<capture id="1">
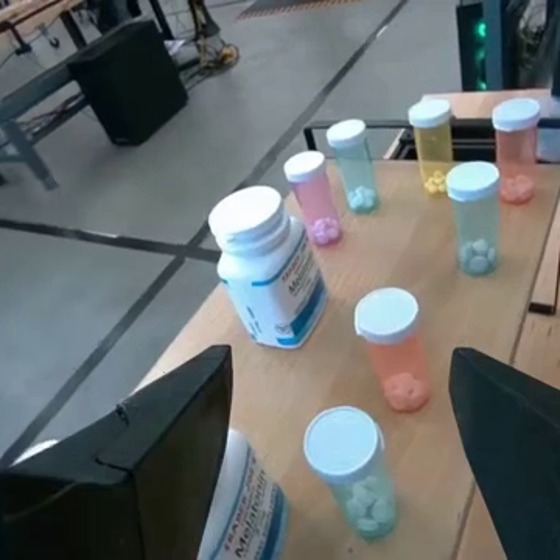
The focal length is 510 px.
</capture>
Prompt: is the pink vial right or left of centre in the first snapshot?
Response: right

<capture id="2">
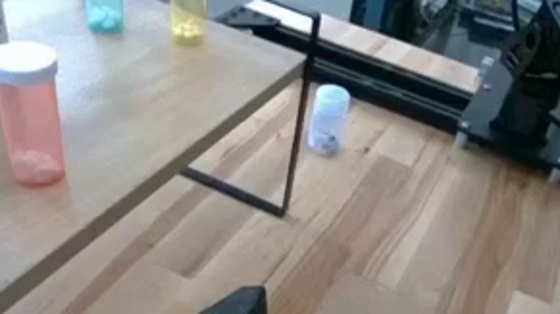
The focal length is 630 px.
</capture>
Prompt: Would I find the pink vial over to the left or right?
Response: left

